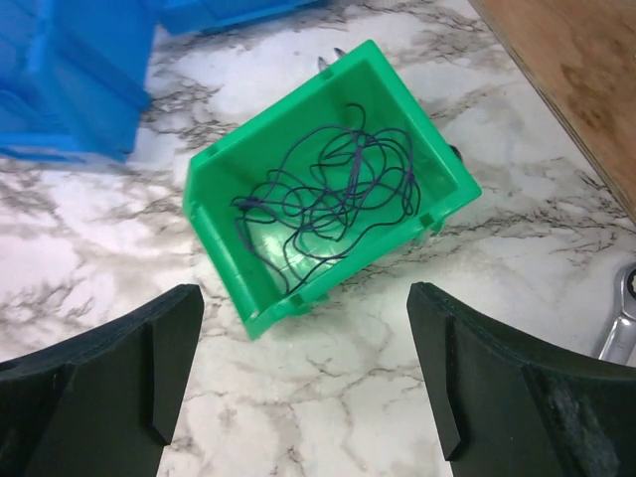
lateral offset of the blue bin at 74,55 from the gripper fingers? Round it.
Left 17 cm.

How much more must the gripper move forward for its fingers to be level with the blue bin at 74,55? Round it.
20 cm.

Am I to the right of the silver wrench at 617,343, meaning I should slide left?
No.

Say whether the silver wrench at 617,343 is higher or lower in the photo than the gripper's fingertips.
Lower.

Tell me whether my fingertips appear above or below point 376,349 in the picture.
Above.

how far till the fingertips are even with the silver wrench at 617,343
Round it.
3 cm.

